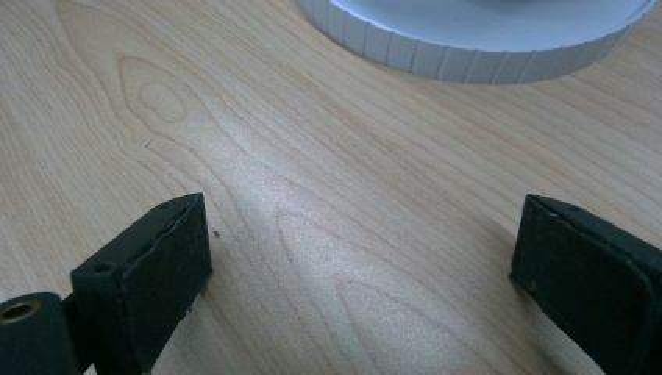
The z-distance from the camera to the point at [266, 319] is 9.1 centimetres.
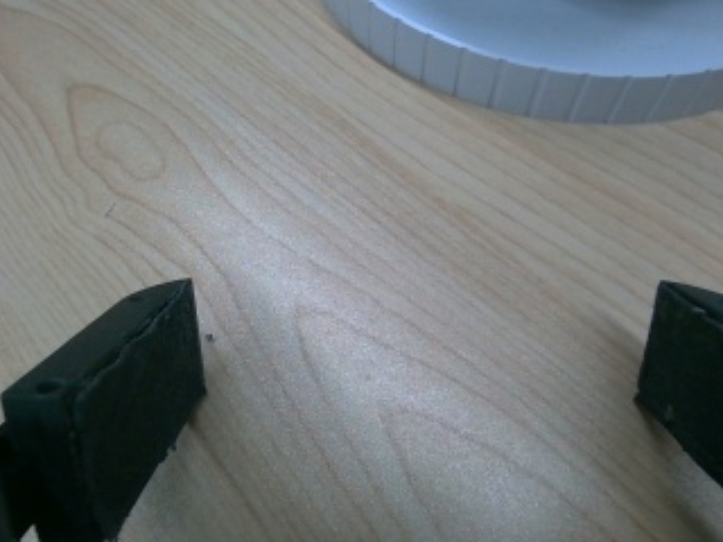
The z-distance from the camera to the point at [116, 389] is 6.1 centimetres.
